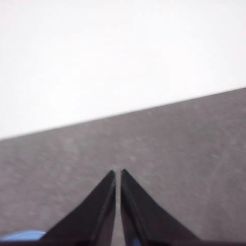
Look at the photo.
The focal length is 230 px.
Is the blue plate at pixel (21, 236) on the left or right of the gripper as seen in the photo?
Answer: left
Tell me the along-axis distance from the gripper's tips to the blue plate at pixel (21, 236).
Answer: 6.3 in
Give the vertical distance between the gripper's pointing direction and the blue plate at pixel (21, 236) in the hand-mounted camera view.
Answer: 8.4 in down
